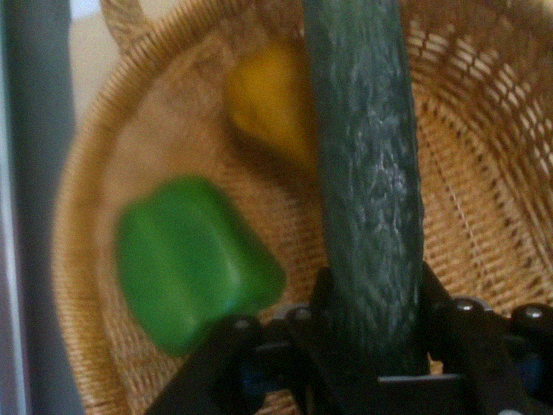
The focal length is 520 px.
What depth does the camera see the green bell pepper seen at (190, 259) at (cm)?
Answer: approx. 24.0 centimeters
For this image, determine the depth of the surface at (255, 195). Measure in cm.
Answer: approx. 29.3 centimeters
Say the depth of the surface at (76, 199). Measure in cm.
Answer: approx. 25.5 centimeters
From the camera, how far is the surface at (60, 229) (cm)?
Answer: approx. 25.0 centimeters
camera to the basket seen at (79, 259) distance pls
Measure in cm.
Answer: approx. 25.8 centimeters
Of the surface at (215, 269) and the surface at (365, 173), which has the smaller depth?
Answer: the surface at (365, 173)
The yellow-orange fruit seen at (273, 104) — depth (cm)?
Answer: approx. 23.3 centimeters
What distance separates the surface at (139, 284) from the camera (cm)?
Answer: approx. 24.7 centimeters
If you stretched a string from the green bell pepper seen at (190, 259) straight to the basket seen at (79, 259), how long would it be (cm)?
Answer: approx. 6.0 centimeters
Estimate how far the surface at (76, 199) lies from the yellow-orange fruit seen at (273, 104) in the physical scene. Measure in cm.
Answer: approx. 10.7 centimeters
